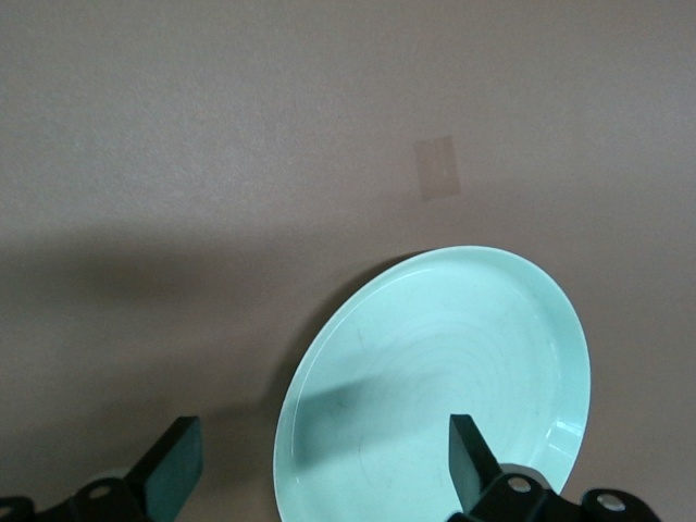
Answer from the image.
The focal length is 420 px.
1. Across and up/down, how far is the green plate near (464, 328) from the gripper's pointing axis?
right: 7.0cm, up: 2.4cm
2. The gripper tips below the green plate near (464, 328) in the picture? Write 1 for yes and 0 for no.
1
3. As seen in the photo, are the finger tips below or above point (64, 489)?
above
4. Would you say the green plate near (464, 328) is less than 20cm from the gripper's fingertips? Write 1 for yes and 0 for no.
1
